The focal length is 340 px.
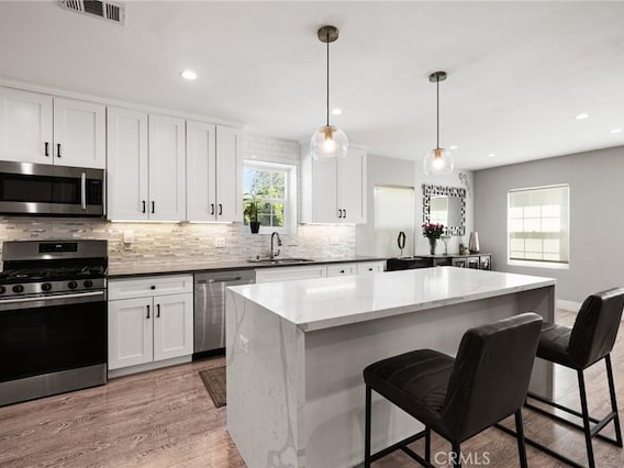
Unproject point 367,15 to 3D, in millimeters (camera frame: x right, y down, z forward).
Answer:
(323, -1266, 1967)

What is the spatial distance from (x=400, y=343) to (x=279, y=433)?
831mm

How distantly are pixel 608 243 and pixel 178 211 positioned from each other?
600 centimetres

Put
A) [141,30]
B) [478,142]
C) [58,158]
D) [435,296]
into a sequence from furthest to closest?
1. [478,142]
2. [58,158]
3. [141,30]
4. [435,296]

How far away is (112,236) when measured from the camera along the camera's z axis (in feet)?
11.3

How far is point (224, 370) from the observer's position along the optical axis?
3.13 meters

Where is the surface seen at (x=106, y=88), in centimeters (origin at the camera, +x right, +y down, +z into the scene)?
(-177, -125, 291)

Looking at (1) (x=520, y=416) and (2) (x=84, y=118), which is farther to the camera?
(2) (x=84, y=118)

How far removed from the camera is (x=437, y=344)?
2.14 meters

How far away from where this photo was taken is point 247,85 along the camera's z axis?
9.46 ft

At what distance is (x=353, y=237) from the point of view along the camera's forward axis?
5187mm

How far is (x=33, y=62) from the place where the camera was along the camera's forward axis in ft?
8.13

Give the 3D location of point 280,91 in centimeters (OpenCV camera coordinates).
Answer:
(-28, -127, 303)

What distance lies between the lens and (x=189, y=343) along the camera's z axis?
3.29 meters

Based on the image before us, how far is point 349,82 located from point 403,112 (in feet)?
3.16

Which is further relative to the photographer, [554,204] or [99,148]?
[554,204]

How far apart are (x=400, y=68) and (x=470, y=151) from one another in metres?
3.16

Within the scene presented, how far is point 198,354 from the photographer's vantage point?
134 inches

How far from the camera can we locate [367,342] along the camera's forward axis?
1816 mm

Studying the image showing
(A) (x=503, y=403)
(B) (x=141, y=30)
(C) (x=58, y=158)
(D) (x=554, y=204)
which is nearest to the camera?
(A) (x=503, y=403)

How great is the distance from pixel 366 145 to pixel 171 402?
3.92 meters

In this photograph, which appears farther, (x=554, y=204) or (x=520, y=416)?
(x=554, y=204)

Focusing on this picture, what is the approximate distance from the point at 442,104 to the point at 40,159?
145 inches
